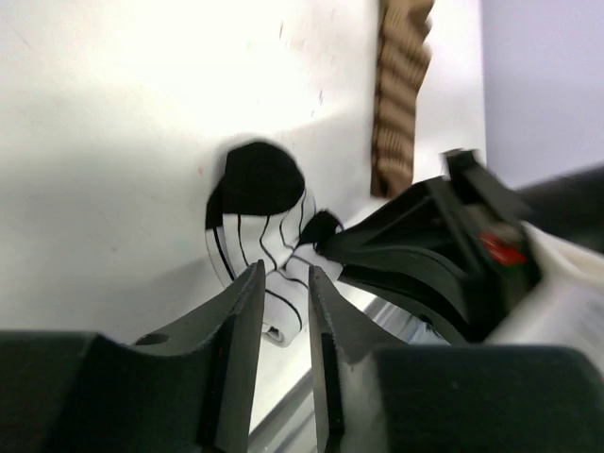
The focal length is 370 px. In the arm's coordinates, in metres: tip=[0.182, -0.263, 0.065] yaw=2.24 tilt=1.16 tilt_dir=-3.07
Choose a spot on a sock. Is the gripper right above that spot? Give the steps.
Sock: pixel (262, 216)
Going straight down, the gripper lands at: (285, 272)
Error right in the picture ≈ 0.036 m (as if seen from straight overhead; perspective puts the point's pixel left of the landing spot)
Error up in the picture ≈ 0.023 m
Picture right, in the arm's axes = (cos(yaw), sin(yaw)) = (cos(2.24), sin(2.24)) = (-0.620, 0.784)
Picture up, in the arm's axes = (-sin(yaw), cos(yaw)) = (-0.784, -0.620)
Move = error right * picture right + error up * picture up = 0.036 * (-0.620, 0.784) + 0.023 * (-0.784, -0.620) = (-0.040, 0.014) m
Goal = tip + move = (0.182, -0.263) + (-0.040, 0.014) = (0.142, -0.249) m
Length of the move = sqrt((-0.040)^2 + 0.014^2) = 0.042 m
Lined up (within 0.02 m)? 0.042 >= 0.02, so no
